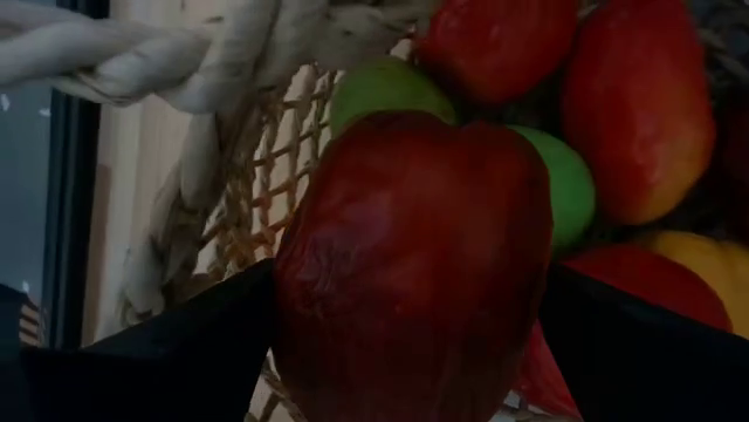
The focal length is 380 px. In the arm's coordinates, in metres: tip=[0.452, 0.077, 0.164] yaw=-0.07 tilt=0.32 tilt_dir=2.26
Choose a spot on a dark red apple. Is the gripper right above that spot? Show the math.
Dark red apple: pixel (416, 264)
Spot straight below the gripper: (412, 280)
Offset right in the image ≈ 0.005 m
Offset up in the image ≈ 0.013 m
Image right, in the arm's axes = (cos(yaw), sin(yaw)) = (cos(-0.07), sin(-0.07)) = (0.998, -0.070)
Image up, in the arm's axes = (-sin(yaw), cos(yaw)) = (0.070, 0.998)
Move = offset right × image right + offset up × image up = 0.005 × (0.998, -0.070) + 0.013 × (0.070, 0.998) = (0.006, 0.013) m
New position = tip + move = (0.452, 0.077) + (0.006, 0.013) = (0.458, 0.090) m
Distance to move = √(0.006² + 0.013²) = 0.014 m
Lined up (within 0.02 m)? 0.014 < 0.02, so yes
